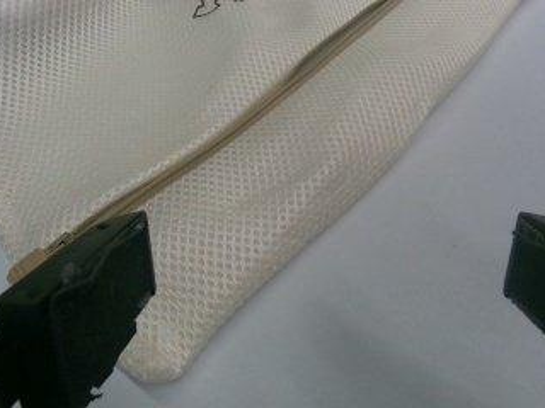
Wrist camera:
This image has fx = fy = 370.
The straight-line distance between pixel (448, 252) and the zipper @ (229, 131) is 12.2 cm.
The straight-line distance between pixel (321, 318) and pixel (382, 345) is 2.6 cm.
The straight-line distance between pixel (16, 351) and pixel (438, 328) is 14.2 cm.
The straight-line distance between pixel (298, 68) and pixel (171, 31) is 9.3 cm.
